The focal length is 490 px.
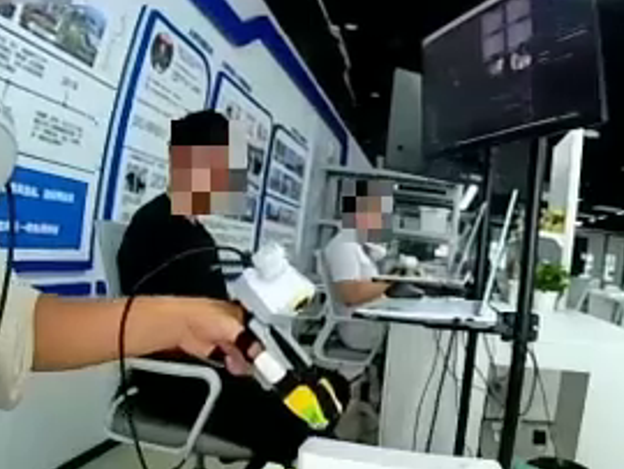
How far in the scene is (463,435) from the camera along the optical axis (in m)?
1.45

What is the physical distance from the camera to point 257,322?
0.53 meters

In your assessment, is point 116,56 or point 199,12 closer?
point 116,56

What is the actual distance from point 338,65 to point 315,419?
4476 mm

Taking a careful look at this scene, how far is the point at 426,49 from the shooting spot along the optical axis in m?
1.23

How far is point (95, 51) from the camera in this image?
5.321 ft

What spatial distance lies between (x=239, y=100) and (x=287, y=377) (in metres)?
2.71

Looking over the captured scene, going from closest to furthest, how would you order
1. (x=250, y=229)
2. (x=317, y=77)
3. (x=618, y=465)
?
(x=618, y=465) < (x=250, y=229) < (x=317, y=77)

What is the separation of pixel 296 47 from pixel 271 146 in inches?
33.62

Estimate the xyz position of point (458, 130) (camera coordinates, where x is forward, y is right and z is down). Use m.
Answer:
(1.090, 0.337, -0.250)

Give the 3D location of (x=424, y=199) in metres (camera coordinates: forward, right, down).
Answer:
(5.078, 1.189, -0.375)

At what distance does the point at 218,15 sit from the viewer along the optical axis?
249.3cm

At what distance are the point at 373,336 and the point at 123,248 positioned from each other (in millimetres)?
1535

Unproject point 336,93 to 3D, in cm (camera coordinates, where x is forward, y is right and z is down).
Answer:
(498.9, 20.2, -147.9)

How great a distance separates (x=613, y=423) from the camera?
1543mm

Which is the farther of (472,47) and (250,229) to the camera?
(250,229)

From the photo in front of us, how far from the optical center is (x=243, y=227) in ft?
11.14

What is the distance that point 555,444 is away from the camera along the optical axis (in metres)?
1.76

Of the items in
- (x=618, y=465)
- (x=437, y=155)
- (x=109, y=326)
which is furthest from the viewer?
(x=618, y=465)

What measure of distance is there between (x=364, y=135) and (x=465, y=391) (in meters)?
5.07

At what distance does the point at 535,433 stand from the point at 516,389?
4.203 ft

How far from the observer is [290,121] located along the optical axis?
3.97m

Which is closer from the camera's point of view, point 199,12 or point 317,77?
point 199,12
